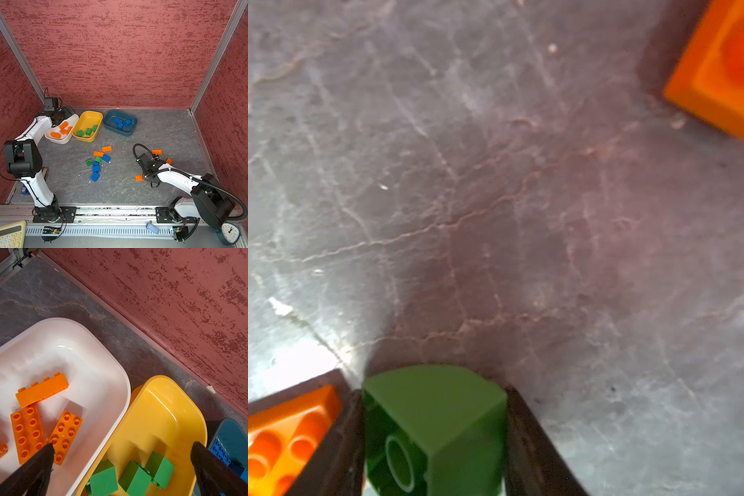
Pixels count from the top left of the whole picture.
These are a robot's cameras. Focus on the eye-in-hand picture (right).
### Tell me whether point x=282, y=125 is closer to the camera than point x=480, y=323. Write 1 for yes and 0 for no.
1

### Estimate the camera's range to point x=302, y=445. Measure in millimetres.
81 millimeters

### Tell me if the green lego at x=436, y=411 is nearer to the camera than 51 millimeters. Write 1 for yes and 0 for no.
0

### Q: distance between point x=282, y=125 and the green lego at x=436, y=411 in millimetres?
85 millimeters

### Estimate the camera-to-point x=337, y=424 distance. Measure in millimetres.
72 millimeters

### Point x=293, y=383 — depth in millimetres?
86 millimeters

